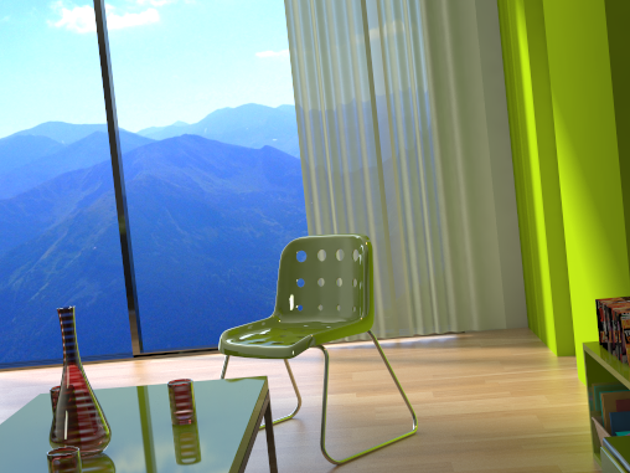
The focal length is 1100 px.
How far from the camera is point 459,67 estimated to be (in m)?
6.04

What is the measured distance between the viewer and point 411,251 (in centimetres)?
616

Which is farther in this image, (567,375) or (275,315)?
(567,375)

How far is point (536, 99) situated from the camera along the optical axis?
17.4 feet

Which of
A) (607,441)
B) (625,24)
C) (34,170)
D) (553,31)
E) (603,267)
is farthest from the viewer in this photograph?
(34,170)

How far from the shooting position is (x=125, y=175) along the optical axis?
12.4 m

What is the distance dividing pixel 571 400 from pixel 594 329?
1.01ft

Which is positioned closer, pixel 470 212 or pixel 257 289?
pixel 470 212

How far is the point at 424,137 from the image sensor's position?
6084 millimetres

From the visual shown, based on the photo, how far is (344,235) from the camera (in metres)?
4.32

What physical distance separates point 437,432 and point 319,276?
743mm

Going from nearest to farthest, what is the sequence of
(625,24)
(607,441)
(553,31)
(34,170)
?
(607,441) → (625,24) → (553,31) → (34,170)

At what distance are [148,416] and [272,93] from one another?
30.7 feet

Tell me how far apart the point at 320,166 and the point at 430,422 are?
2138 millimetres

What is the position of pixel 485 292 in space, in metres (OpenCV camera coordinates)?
(0.92, 0.30, 6.14)

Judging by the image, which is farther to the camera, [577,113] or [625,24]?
[577,113]

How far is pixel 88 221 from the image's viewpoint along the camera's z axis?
40.6ft

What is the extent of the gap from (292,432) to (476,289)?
206 cm

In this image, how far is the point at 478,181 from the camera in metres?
6.10

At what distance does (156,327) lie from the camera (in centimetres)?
1255

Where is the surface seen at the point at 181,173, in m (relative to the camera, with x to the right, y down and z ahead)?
(-1.52, -0.72, 12.46)

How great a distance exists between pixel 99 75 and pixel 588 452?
9.50 m

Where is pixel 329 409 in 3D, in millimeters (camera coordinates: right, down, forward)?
(57, 731, 4713)
